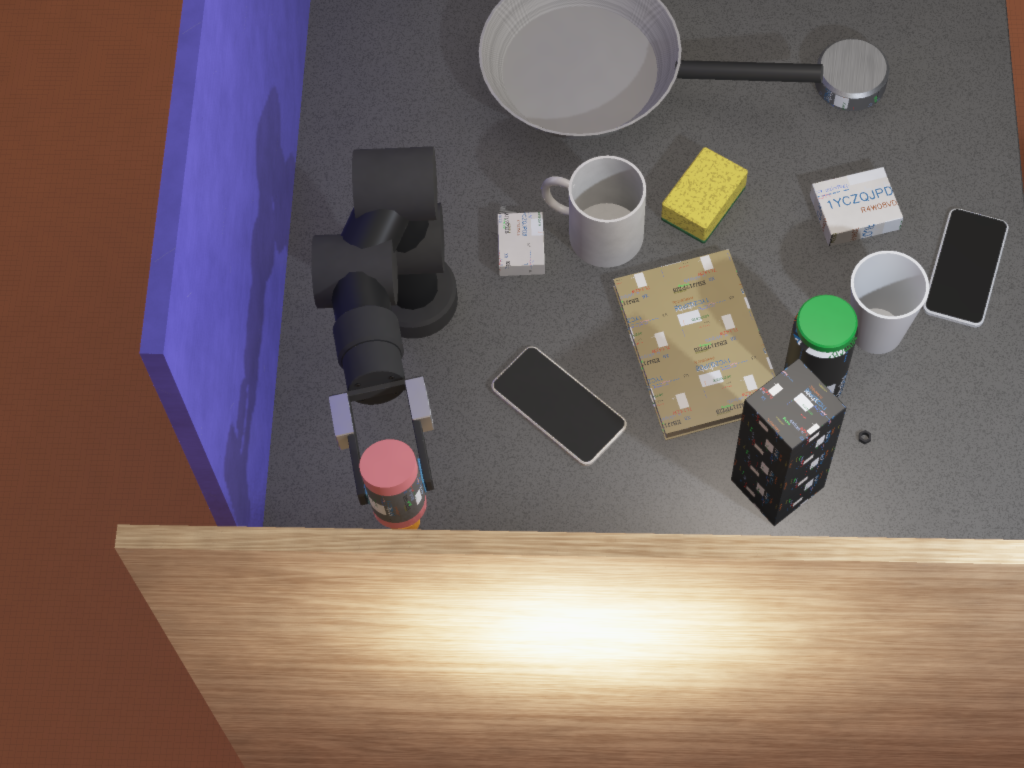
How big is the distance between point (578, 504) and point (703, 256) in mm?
329

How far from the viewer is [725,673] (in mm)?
1838

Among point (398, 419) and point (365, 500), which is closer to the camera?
point (365, 500)

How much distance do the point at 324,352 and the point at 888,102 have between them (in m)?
0.73

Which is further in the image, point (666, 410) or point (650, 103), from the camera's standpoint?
point (650, 103)

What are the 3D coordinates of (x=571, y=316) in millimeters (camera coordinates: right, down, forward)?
(67, -77, 2274)

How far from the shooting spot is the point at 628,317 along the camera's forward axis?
225.1 cm

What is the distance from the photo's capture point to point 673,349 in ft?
7.32

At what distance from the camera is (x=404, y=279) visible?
7.158 feet

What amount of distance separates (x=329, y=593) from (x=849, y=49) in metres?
1.06

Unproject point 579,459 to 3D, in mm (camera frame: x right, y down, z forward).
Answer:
(74, 82, 2189)

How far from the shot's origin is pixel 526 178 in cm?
235.4

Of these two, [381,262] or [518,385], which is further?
[518,385]

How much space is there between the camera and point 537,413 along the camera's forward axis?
2214 millimetres

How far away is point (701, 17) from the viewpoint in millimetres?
2445

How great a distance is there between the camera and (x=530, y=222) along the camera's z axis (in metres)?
2.30

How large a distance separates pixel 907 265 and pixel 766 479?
29.6 cm
